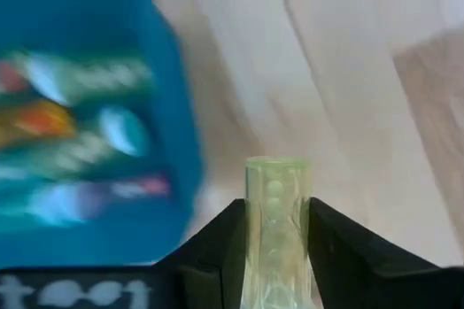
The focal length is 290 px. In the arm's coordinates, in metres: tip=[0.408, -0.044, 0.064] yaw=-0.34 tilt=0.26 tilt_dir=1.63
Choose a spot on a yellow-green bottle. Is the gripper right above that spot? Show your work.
Yellow-green bottle: at (277, 231)
Going straight down, the gripper lands at: (279, 212)
Error right in the picture ≈ -0.001 m
Error up in the picture ≈ -0.004 m
Picture right, in the arm's axes = (cos(yaw), sin(yaw)) = (cos(-0.34), sin(-0.34)) = (0.943, -0.333)
Picture up, in the arm's axes = (-sin(yaw), cos(yaw)) = (0.333, 0.943)
Move = error right × picture right + error up × picture up = -0.001 × (0.943, -0.333) + (-0.004) × (0.333, 0.943) = (-0.002, -0.003) m
Target = tip + move = (0.408, -0.044) + (-0.002, -0.003) = (0.406, -0.047) m
Distance to move = √((-0.002)² + (-0.003)²) = 0.004 m
Lined up (within 0.02 m)? 0.004 < 0.02, so yes
